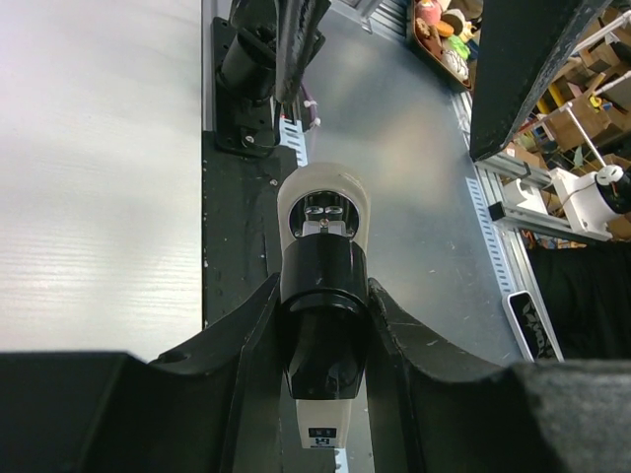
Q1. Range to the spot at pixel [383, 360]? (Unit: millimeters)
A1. 91 millimetres

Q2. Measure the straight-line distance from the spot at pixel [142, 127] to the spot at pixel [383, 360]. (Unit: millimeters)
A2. 363 millimetres

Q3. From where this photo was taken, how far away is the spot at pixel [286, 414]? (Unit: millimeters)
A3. 334 millimetres

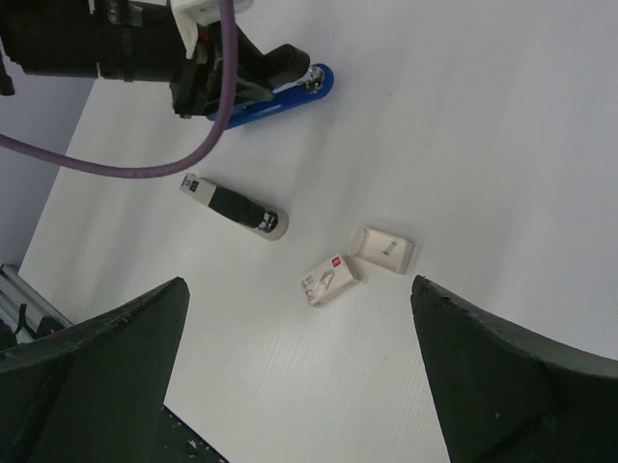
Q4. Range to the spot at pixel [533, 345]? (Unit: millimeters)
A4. 83 millimetres

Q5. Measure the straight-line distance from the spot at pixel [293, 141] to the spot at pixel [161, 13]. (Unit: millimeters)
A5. 190 millimetres

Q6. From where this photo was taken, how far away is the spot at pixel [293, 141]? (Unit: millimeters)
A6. 435 millimetres

